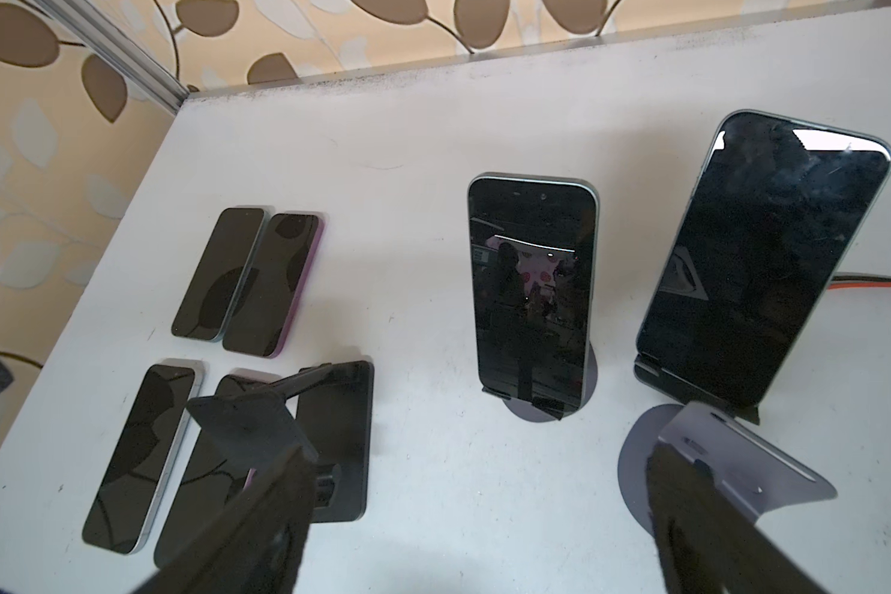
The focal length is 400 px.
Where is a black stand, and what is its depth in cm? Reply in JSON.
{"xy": [247, 422], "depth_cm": 26.1}
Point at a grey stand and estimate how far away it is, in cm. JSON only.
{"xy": [763, 482], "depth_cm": 18.5}
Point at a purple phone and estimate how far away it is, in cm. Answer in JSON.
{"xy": [283, 254], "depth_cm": 44.6}
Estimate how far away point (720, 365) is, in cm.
23.6
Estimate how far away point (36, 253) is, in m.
0.504
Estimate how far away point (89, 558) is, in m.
0.364
